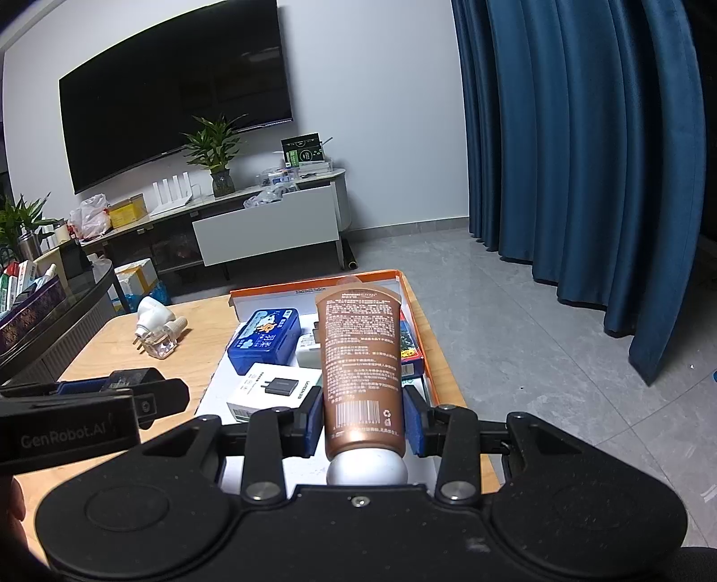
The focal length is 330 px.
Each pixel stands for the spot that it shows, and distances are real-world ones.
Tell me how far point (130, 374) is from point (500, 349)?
3.103 ft

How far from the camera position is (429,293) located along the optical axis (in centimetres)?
127.6

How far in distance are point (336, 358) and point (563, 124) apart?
122.1cm

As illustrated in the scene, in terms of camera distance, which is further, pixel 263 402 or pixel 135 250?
pixel 135 250

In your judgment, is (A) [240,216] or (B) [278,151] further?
(B) [278,151]

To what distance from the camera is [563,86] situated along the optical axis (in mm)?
785

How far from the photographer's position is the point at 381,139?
1.576m

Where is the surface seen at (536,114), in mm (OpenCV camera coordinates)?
(667, -757, 973)

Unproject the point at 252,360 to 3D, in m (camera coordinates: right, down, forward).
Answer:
(-0.114, 0.048, 0.335)

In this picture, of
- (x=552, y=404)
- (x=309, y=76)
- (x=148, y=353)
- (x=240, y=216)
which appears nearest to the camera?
(x=148, y=353)

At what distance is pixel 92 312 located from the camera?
0.608m

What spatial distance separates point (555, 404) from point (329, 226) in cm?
105.3

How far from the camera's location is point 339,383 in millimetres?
135

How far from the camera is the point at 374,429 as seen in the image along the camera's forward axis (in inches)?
4.68

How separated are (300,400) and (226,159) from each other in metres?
1.459

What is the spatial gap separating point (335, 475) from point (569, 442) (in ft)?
0.257

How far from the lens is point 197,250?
4.766 feet

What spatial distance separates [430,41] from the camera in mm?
1290

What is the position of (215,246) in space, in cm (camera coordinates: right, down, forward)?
(-61.7, -28.7, 130.6)

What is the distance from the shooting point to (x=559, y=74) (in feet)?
2.535

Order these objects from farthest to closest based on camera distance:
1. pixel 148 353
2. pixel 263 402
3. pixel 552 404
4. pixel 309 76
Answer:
pixel 309 76
pixel 552 404
pixel 148 353
pixel 263 402

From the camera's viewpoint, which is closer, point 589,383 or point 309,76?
point 589,383

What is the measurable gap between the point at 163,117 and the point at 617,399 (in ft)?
7.203
